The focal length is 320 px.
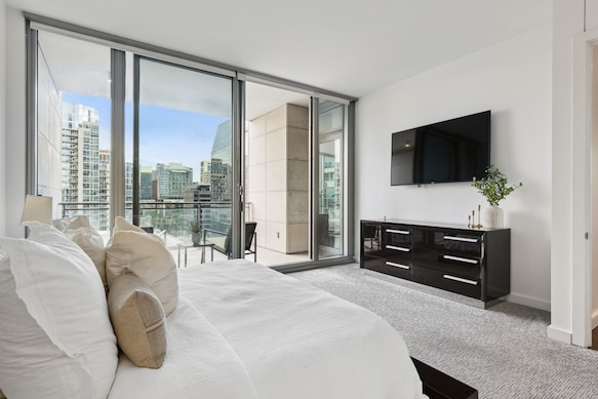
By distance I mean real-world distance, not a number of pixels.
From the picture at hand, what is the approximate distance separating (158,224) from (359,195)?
10.2 feet

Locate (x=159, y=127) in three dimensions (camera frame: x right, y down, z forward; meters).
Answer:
(-1.61, -0.83, 3.70)

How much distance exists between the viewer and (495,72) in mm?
3467

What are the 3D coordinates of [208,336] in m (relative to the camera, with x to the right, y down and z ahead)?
(-0.31, 0.47, 1.10)

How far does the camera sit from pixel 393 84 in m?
4.65

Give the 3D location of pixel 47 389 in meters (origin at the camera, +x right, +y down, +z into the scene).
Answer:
(-0.56, 0.42, 0.72)

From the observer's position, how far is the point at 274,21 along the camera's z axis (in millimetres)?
3037

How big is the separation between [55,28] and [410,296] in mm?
4484

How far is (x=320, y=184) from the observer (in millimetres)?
5165

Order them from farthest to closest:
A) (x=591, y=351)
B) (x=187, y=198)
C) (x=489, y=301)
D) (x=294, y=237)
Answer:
(x=294, y=237) > (x=187, y=198) > (x=489, y=301) > (x=591, y=351)

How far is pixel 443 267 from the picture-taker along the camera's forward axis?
11.1ft

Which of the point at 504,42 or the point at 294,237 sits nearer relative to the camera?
the point at 504,42

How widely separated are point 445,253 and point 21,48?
4580 mm

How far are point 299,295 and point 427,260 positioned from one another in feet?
8.11

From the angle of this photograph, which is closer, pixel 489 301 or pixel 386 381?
pixel 386 381

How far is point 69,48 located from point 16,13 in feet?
1.54

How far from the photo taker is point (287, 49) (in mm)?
3615

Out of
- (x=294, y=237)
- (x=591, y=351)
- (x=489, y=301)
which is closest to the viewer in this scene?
(x=591, y=351)

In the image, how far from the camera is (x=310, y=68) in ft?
13.5

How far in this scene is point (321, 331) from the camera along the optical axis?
1179 mm

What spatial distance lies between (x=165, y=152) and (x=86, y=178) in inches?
33.2

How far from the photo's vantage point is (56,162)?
10.9 ft
